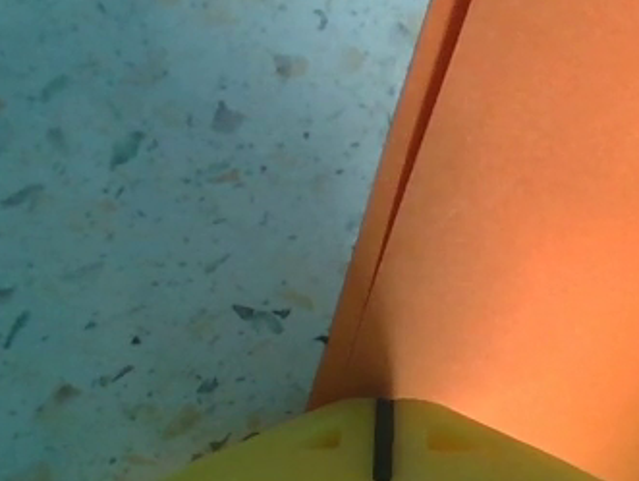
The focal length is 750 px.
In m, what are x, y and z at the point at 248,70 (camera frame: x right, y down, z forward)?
(-0.006, -0.015, 0.067)

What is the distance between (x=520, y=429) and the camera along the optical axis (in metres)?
0.111

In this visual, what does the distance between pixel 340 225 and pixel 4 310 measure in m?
0.033

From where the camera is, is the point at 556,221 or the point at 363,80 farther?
the point at 556,221

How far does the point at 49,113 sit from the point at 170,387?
0.104 ft

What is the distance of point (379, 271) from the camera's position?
0.279ft

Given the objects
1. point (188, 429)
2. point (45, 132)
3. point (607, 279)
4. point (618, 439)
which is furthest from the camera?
point (618, 439)

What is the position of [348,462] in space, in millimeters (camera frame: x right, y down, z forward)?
(3, 22, 76)

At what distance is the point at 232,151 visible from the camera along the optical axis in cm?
7.0

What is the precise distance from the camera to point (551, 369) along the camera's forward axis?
4.27 inches

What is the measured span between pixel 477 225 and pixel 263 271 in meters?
0.027

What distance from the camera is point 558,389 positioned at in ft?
0.366

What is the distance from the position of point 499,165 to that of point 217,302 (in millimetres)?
35

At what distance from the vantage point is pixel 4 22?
56 millimetres

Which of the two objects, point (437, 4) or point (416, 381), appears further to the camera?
point (416, 381)

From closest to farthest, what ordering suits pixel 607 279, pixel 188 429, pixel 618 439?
1. pixel 188 429
2. pixel 607 279
3. pixel 618 439

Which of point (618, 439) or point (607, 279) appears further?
point (618, 439)

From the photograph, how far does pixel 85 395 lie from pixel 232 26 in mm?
38

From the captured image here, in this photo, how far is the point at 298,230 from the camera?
0.078 metres

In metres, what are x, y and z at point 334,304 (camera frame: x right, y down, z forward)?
(0.002, 0.007, 0.085)

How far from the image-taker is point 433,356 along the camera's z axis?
0.096m

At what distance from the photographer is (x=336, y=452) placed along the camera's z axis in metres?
0.078
